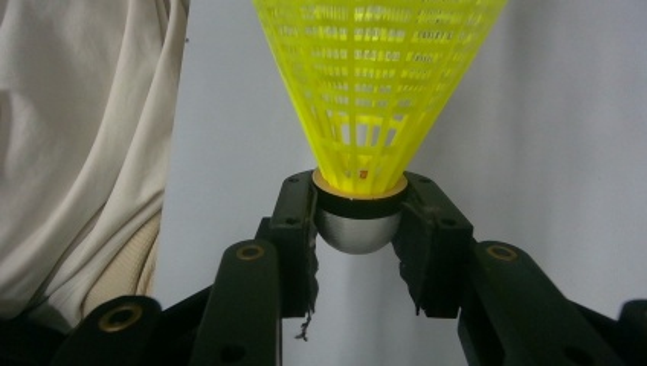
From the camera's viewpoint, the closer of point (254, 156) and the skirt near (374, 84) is the skirt near (374, 84).
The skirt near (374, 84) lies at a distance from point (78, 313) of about 285 mm.
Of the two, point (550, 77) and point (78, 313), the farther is point (78, 313).
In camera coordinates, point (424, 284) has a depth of 70 mm.
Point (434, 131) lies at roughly 187 mm from the camera.
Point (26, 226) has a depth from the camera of 204 mm.
